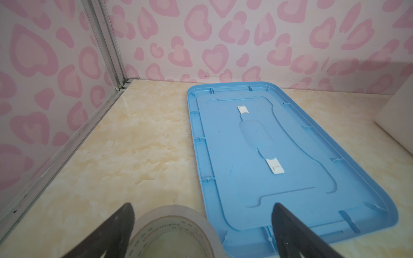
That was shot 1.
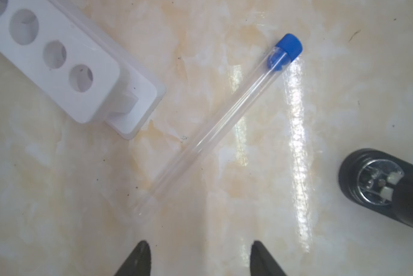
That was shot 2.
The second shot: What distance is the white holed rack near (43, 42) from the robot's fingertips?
12.6 cm
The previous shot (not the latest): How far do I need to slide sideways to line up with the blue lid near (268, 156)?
right by 11.5 cm
